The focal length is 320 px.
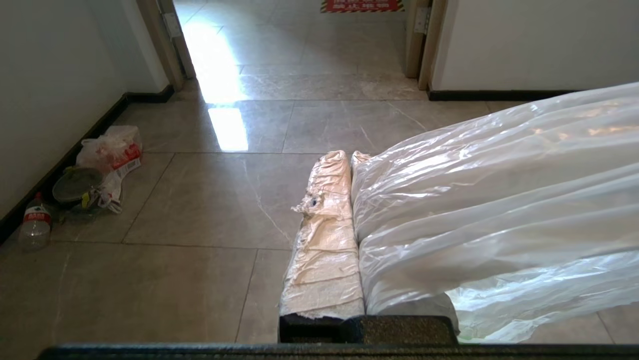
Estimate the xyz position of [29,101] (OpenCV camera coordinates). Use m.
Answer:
(-0.921, -0.254, 1.017)

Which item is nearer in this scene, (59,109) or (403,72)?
(59,109)

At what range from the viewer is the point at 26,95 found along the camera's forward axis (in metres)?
1.01

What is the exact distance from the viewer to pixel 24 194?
1012 mm

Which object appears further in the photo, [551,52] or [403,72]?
[403,72]

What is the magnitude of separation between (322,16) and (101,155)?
5.816 feet

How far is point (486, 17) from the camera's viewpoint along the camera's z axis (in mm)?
1139

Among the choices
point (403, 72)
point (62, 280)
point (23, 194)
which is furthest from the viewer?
point (403, 72)

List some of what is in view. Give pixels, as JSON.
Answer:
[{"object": "trash bag", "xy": [499, 210]}]

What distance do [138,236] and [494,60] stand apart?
1392 millimetres

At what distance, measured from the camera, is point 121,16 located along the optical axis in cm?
123.3

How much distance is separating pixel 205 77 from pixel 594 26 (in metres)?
1.65

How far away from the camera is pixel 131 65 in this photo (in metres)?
1.37

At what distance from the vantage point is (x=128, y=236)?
93.6cm

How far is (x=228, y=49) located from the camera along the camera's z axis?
6.239ft

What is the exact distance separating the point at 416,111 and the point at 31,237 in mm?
1356

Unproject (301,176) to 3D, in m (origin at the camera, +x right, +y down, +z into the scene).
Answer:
(-0.062, -0.016, 1.081)

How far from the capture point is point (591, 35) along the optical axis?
115.7 centimetres
